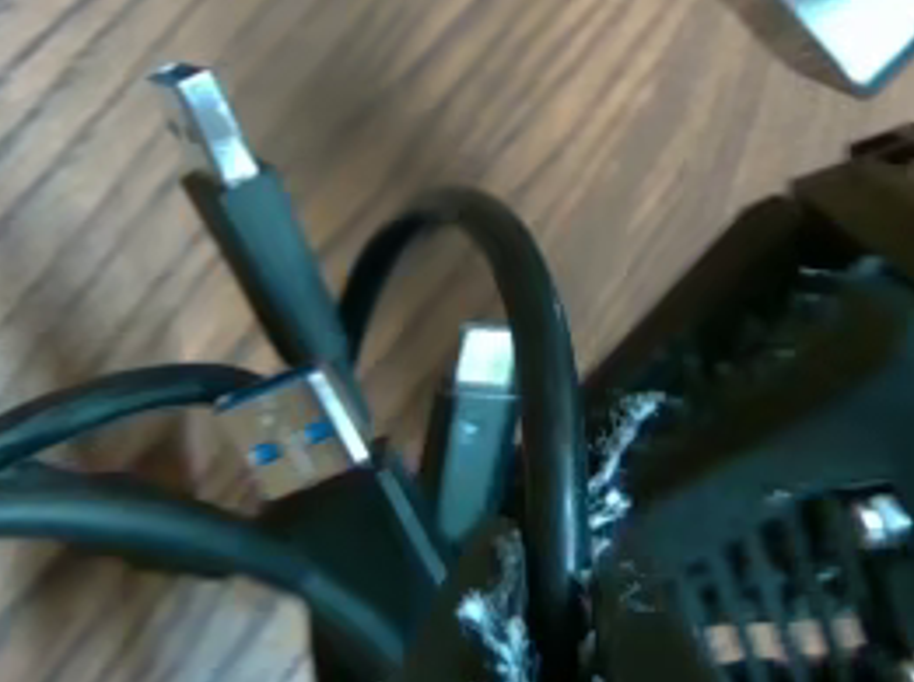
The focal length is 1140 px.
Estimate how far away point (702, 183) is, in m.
0.290
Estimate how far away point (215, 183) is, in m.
0.126
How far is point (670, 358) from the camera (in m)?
0.155
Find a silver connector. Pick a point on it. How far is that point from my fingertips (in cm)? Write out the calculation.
Where the fingertips would meet: pixel (562, 583), depth ≈ 9.5 cm
Silver connector: pixel (285, 424), depth ≈ 13.1 cm
Forward = object depth − fingertip depth = 13.1 − 9.5 = 3.6 cm
Right of the fingertips ≈ -3.2 cm
Down from the fingertips ≈ -0.6 cm
Distance = √(forward² + right² + down²) = √(3.6² + (-3.2)² + (-0.6)²) = 4.9 cm
